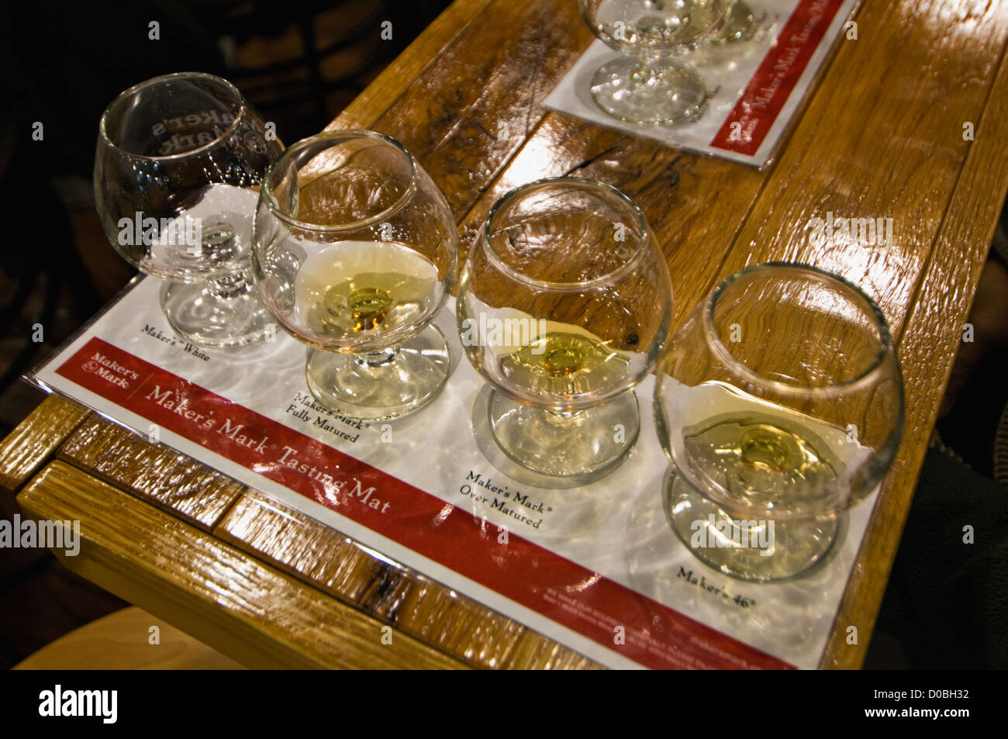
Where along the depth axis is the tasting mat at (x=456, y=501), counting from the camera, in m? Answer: 0.425 meters
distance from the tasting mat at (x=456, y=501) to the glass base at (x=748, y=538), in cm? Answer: 9.9 centimeters
